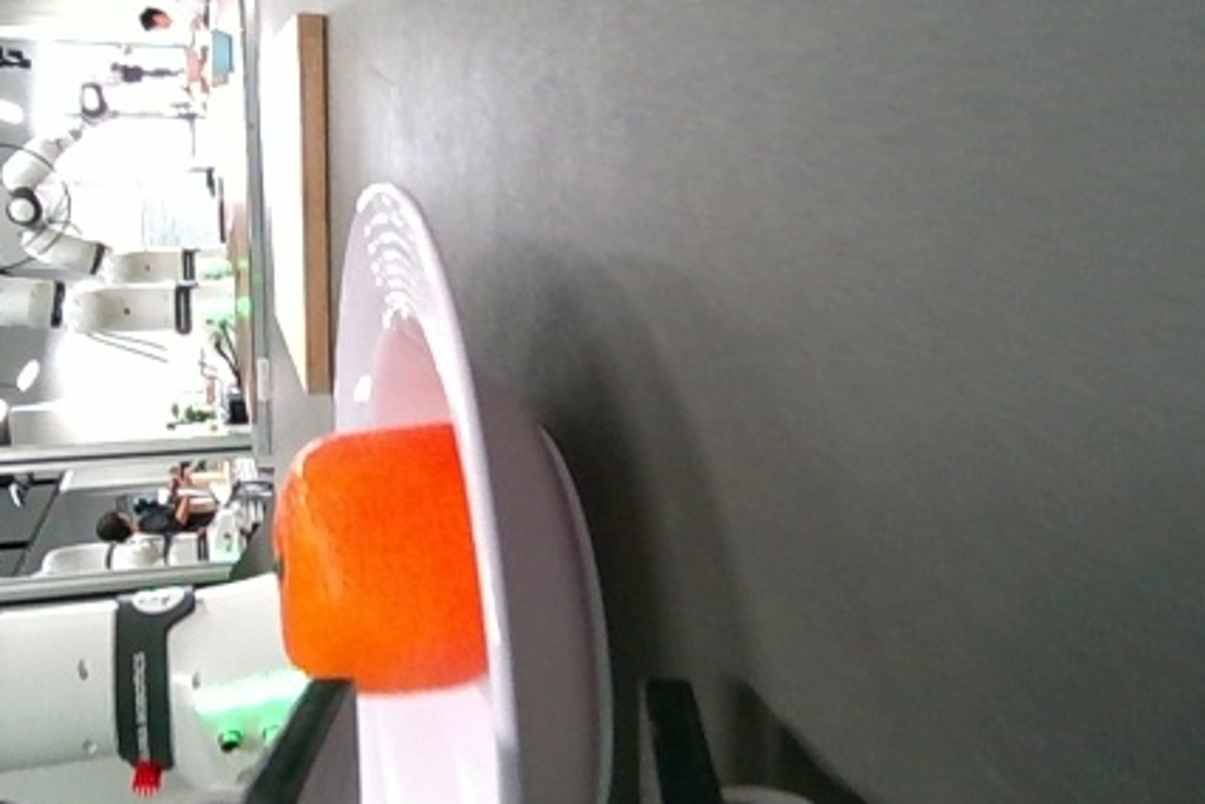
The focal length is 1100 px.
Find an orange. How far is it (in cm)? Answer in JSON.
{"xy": [386, 556], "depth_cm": 22.5}
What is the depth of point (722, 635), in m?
0.168
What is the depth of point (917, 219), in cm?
11.9
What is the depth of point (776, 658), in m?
0.152
